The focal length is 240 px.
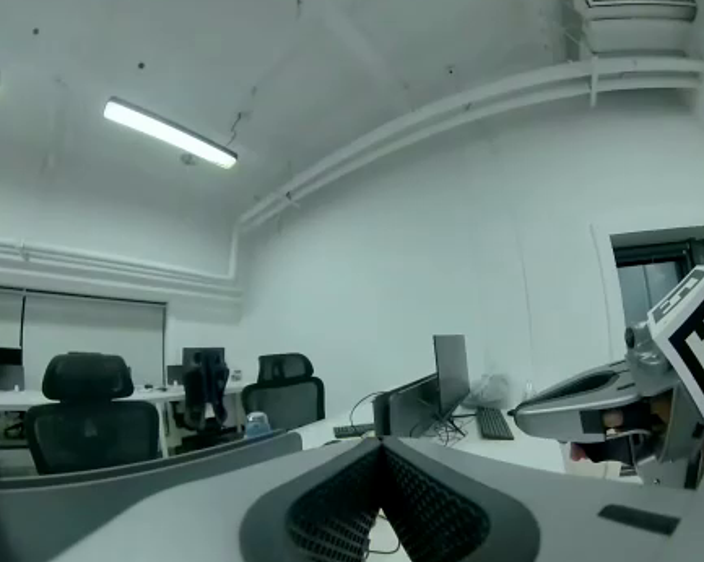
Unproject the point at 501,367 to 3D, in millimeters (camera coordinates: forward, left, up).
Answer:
(1425, -1025, -582)

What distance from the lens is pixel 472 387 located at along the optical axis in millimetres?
1345

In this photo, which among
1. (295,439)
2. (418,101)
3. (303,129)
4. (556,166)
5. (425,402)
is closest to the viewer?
(295,439)

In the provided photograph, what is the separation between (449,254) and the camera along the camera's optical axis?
1.85 metres

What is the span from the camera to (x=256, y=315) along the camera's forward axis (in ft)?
11.03

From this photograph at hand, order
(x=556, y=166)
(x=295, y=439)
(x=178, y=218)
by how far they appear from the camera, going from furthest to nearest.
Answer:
1. (x=178, y=218)
2. (x=556, y=166)
3. (x=295, y=439)

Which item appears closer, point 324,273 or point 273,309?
point 324,273

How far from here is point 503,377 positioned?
1250 mm

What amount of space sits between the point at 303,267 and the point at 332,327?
86.6 cm

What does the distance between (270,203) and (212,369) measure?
1992mm

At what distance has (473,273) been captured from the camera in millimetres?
1694

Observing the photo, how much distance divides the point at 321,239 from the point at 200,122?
1.82 m

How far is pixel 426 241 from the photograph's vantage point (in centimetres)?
199.2

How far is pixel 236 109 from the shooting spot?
2.14 metres

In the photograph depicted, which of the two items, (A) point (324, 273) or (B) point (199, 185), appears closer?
(A) point (324, 273)

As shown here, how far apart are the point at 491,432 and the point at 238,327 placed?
3581 millimetres

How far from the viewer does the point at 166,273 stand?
255.7cm

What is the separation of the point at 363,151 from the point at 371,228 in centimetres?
72.6

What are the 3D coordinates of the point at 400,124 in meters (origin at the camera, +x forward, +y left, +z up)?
(1.797, -0.362, 1.264)

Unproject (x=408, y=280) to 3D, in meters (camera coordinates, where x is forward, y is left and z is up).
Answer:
(2.025, -0.477, 0.012)

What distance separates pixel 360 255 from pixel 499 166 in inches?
57.88

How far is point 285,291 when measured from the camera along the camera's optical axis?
119.84 inches

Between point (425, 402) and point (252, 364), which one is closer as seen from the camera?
point (425, 402)
